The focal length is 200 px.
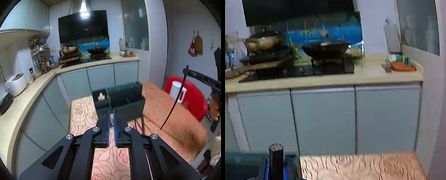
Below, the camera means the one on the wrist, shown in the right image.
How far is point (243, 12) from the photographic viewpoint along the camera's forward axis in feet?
5.119

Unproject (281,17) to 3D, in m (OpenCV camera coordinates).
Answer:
(-0.386, -0.558, 1.459)

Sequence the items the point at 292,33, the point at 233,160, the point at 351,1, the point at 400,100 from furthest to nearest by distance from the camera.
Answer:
the point at 292,33 → the point at 351,1 → the point at 400,100 → the point at 233,160

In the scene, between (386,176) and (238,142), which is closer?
(386,176)

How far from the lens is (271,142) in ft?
4.132

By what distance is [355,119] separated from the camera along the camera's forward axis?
1.170 m

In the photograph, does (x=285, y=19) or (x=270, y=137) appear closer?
(x=270, y=137)

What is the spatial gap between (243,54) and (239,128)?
0.710 metres

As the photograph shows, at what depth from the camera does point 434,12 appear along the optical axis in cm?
78.5

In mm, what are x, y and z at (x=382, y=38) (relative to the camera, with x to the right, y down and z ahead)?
(387, -409, 1575)

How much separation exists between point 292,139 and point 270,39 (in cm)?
67.5

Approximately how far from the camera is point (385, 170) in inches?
20.23

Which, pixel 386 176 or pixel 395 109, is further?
pixel 395 109

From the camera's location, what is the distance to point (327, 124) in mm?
1191

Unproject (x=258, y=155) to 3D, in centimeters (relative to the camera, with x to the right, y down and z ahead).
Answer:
(-13.0, 11.3, 32.1)

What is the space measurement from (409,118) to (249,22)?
1.348 meters

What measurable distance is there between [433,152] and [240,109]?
45.93 inches

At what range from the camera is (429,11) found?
33.33 inches

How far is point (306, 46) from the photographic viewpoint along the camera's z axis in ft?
4.104

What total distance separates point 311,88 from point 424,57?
661 millimetres

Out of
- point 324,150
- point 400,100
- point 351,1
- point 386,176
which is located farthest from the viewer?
point 351,1

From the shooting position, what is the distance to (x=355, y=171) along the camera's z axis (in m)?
0.516

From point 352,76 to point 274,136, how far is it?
2.060 feet
